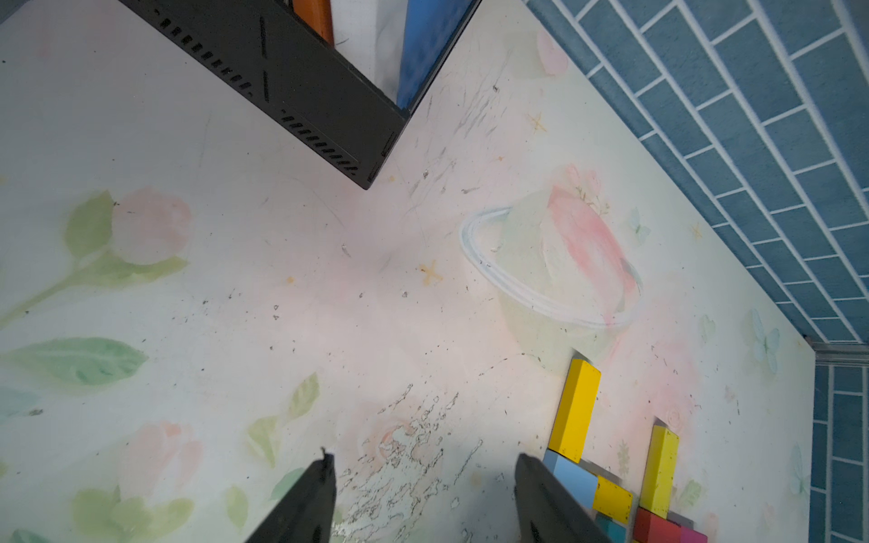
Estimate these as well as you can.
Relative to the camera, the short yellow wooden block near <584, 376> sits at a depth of 31.2cm.
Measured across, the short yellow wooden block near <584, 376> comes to 3.4cm.
